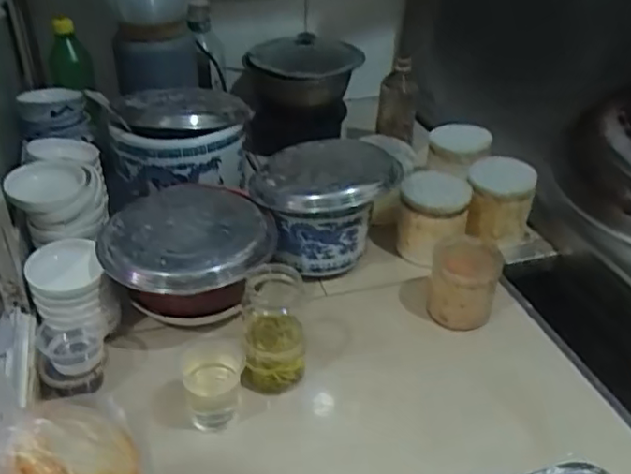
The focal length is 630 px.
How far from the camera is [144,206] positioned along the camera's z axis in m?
0.761

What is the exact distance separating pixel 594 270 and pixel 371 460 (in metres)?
0.432

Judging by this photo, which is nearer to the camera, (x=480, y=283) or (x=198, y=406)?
(x=198, y=406)

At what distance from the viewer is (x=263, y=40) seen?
3.856ft

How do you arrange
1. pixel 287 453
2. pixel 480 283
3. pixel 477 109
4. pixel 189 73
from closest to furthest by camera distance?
pixel 287 453, pixel 480 283, pixel 189 73, pixel 477 109

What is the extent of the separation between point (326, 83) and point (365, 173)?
304mm

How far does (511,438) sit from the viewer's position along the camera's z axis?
2.224 feet

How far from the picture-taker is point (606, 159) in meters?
1.051

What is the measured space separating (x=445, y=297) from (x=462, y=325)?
1.88 inches

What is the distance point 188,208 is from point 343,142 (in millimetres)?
265

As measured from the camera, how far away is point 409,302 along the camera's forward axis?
852mm

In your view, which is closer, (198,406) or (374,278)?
(198,406)

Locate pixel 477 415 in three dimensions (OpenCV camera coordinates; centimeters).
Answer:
(18.0, 19.7, 69.7)

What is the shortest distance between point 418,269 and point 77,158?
1.588 feet

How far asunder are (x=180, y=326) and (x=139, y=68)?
433 mm

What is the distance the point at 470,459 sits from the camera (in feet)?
2.169

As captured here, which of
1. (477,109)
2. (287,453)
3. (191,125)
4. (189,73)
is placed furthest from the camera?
(477,109)

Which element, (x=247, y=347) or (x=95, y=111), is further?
(x=95, y=111)

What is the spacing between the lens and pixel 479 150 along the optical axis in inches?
39.99

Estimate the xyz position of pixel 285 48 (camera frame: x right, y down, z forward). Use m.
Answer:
(-0.054, -0.336, 1.123)

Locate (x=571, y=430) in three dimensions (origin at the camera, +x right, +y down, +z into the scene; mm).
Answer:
(277, 209, 682)

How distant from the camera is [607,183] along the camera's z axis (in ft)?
3.467

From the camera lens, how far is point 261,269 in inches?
26.12
